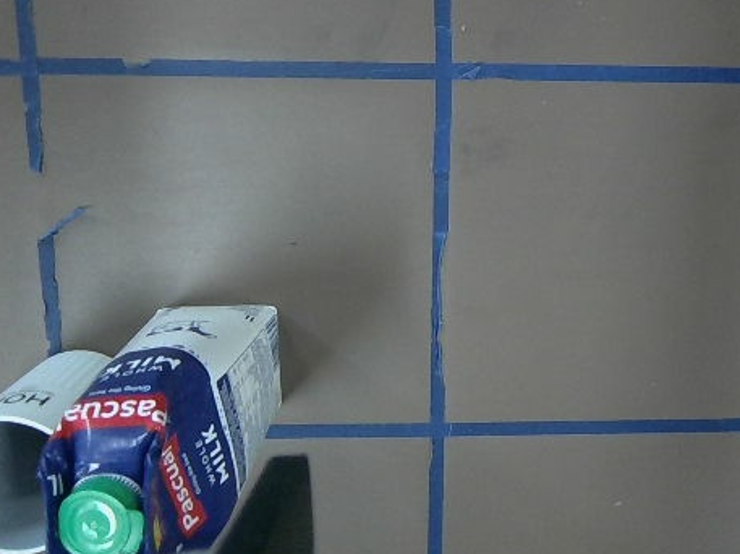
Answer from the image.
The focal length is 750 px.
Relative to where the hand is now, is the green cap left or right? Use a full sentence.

The lateral correction needed for the green cap is to the left.

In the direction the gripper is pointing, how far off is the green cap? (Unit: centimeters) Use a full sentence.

The along-axis distance from the fingertips to the green cap works out to 12.3 centimeters.

